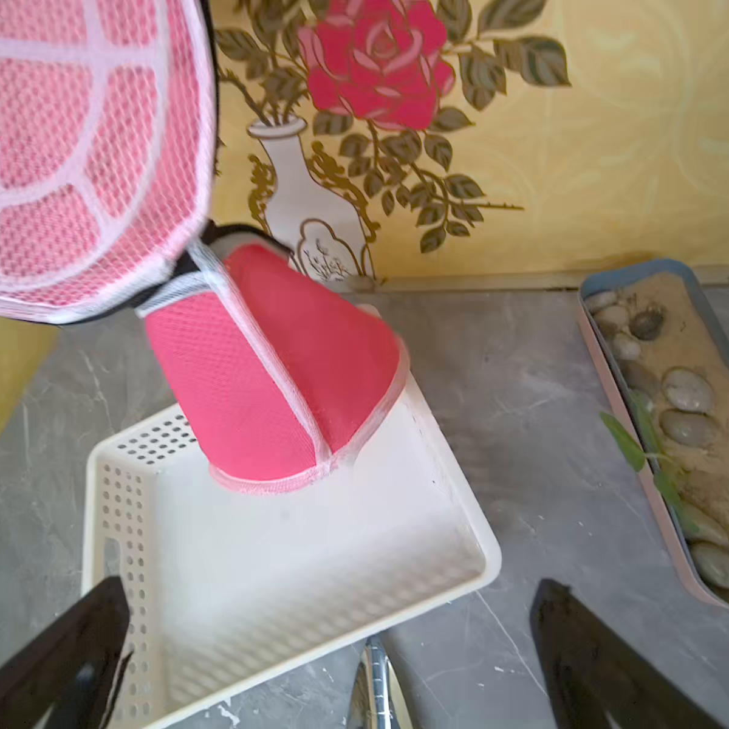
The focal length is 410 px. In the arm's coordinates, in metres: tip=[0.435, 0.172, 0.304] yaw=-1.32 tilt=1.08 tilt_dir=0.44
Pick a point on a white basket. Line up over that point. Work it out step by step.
White basket: pixel (262, 581)
Spot straight below the gripper: (442, 643)
Offset right in the image ≈ -0.162 m
Offset up in the image ≈ 0.047 m
Image right, in the arm's axes = (cos(yaw), sin(yaw)) = (cos(-1.32), sin(-1.32)) = (0.248, -0.969)
Image up, in the arm's axes = (-sin(yaw), cos(yaw)) = (0.969, 0.248)
Move = offset right × image right + offset up × image up = -0.162 × (0.248, -0.969) + 0.047 × (0.969, 0.248) = (0.005, 0.169) m
Target = tip + move = (0.435, 0.172) + (0.005, 0.169) = (0.440, 0.341) m
Distance to move = √(0.005² + 0.169²) = 0.169 m
Already lined up (within 0.02 m)? 0.169 ≥ 0.02, so no
